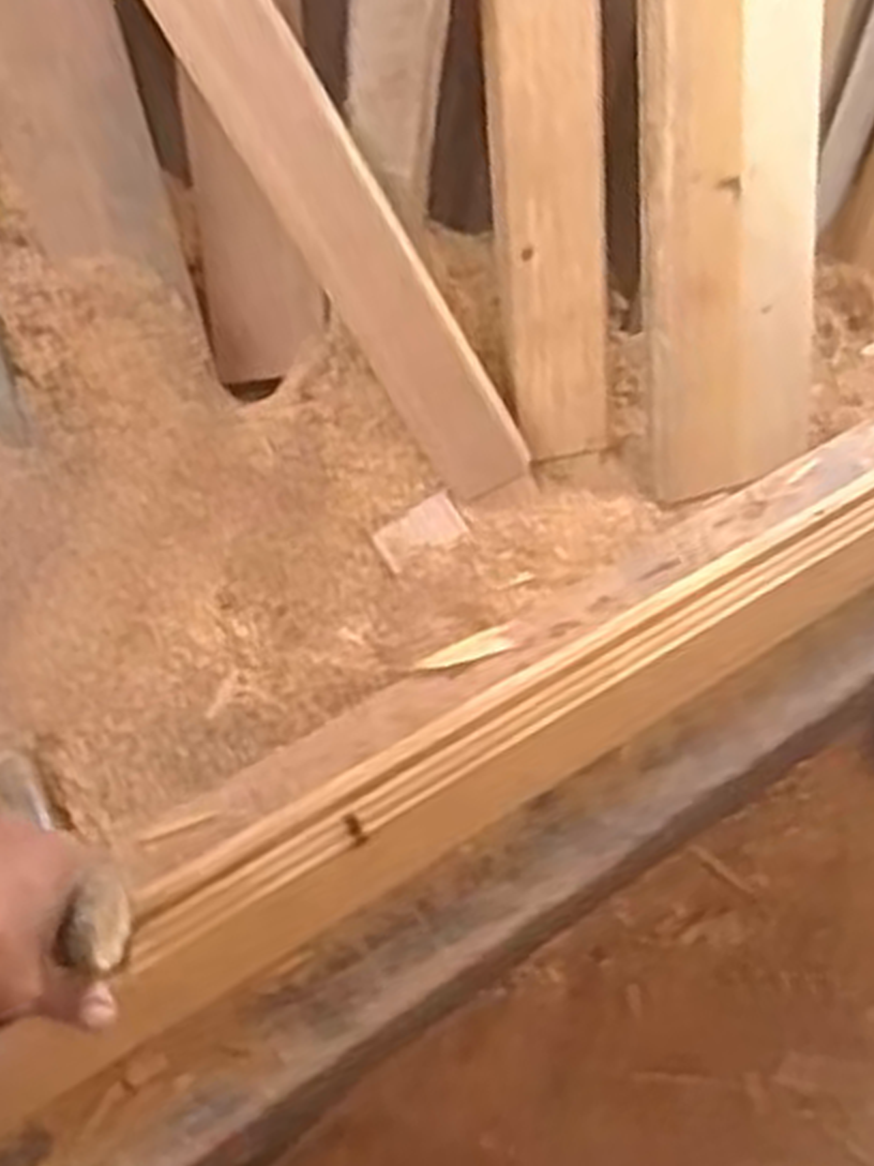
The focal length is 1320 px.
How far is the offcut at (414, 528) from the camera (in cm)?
123.5
